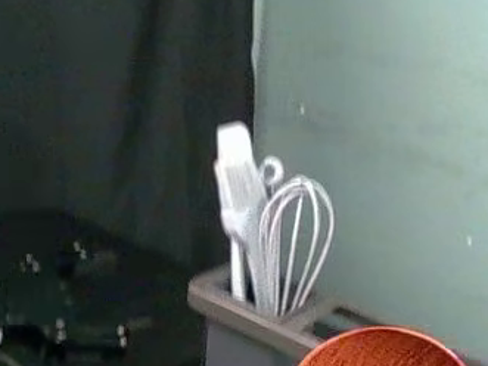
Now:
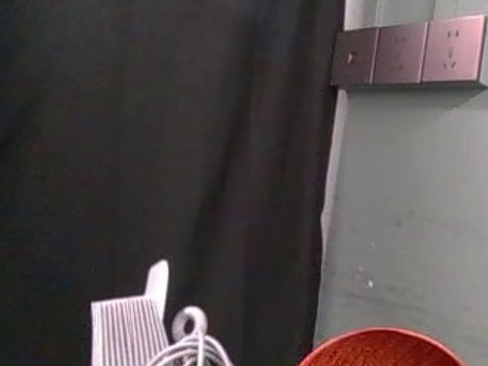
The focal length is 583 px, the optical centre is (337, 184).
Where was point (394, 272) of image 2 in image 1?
[324, 99]
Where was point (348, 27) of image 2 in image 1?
out of view
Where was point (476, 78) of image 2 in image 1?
out of view
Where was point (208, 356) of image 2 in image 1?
[314, 193]
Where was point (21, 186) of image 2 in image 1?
out of view
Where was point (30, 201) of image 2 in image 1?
out of view
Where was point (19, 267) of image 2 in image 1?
out of view
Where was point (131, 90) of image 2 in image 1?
out of view
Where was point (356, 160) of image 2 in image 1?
out of view
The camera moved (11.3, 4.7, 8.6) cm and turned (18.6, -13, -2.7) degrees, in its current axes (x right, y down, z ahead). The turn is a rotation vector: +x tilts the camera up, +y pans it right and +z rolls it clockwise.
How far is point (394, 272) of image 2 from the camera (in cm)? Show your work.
Match in image 1: (324, 99)
Lens distortion: small
Corrected for the turn = (324, 99) rotated by (-18.6, 13, 2.7) degrees = (459, 294)
Shift in x = 459 − 394 = 65 px
Pixels from centre = 459 − 337 = 122 px
Depth = (focal length × move right − pixels from centre × move ahead) ÷ shift = (583 × 11.3 − 122 × 8.6) ÷ 65 = (6587.9 − 1049.2) ÷ 65 = 5538.7 ÷ 65 = 85.2 cm
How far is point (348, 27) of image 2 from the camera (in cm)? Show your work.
Match in image 1: out of view, so can't triangulate
Depth by eye ≈ 93.5 cm
